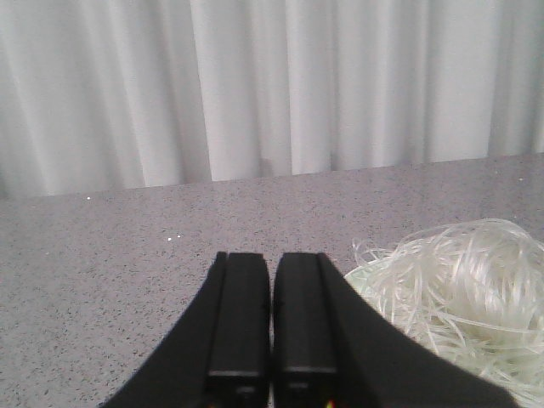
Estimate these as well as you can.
Operator: distance camera point (441, 46)
Robot: Around 0.644 m
Operator: the camera and point (145, 222) less than 0.9 m apart? Yes or no?
Robot: Yes
Operator: i need the depth for point (218, 57)
Robot: Around 0.615 m
Operator: What's the as-the-crow-flies distance from point (441, 46) to point (145, 222)?
Robot: Around 0.512 m
Operator: For this image, is the camera closer to point (380, 221) or not, when compared with point (159, 129)? Yes or no?
Robot: Yes
Operator: Point (155, 98) vs point (64, 273): how much deeper into the scene is the first?
Robot: Around 0.174 m
Operator: I'm wondering how far point (155, 98) is from point (380, 221).
Robot: Around 0.385 m
